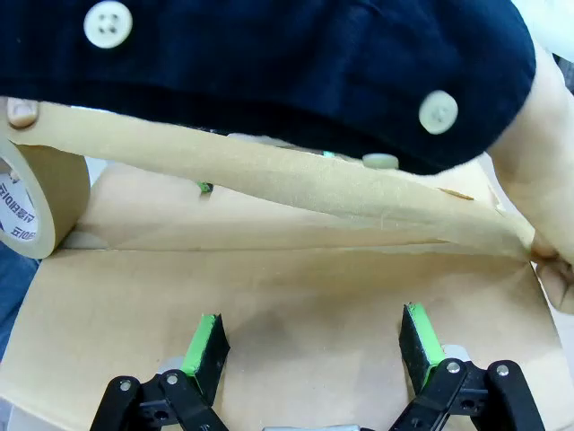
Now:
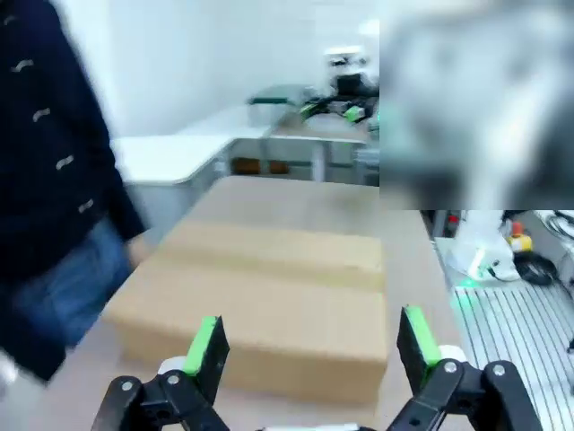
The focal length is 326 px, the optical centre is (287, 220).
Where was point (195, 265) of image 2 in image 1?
[132, 249]
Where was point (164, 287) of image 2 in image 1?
[77, 316]
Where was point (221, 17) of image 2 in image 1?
out of view
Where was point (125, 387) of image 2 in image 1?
on the gripper
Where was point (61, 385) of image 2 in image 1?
out of view
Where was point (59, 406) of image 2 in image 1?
out of view
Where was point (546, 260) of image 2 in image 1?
out of view
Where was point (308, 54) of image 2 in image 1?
out of view
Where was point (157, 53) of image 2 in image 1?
out of view
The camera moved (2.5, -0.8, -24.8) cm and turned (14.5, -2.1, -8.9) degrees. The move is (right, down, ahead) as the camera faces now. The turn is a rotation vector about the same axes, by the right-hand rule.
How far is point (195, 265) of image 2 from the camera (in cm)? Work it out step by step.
In image 1: (132, 249)
Lens distortion: too large to triangulate
Depth by eye ≈ 44.9 cm
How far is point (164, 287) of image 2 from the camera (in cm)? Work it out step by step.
In image 1: (77, 316)
Lens distortion: too large to triangulate
Depth by eye ≈ 40.5 cm
